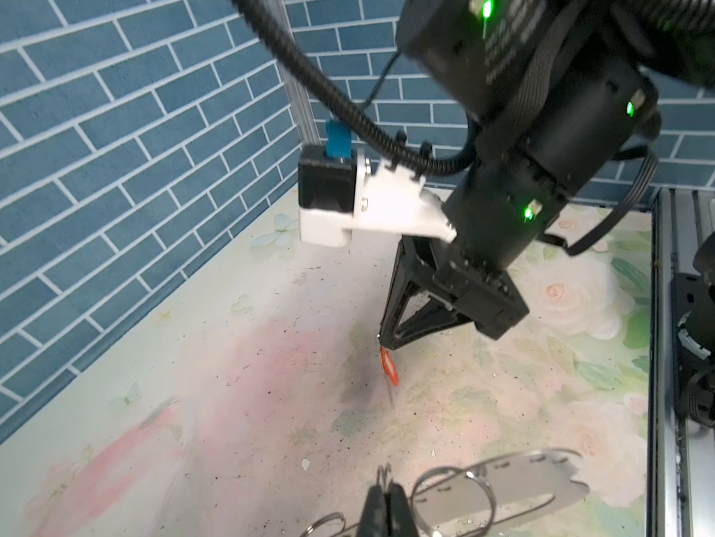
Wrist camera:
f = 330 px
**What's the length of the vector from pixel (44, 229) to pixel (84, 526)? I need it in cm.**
36.0 centimetres

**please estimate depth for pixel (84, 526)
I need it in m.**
Close to 0.353 metres.

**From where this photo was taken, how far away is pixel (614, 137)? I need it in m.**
Roughly 0.145 metres from the viewpoint.

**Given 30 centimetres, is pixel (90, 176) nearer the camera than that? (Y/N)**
N

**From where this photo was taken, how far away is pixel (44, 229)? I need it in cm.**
Maybe 49.4 centimetres.

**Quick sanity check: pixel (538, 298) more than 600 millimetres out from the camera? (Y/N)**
N

